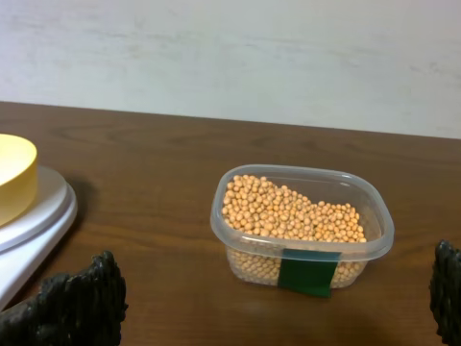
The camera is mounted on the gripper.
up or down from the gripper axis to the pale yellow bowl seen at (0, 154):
Down
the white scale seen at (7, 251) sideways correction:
Left 22.9 centimetres
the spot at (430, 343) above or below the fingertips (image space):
Below
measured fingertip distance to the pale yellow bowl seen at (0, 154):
34.7 centimetres
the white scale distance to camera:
26.8 centimetres
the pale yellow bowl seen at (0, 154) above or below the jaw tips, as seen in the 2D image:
Above
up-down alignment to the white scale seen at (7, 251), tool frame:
Down 10.3 centimetres
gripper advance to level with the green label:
13.6 centimetres
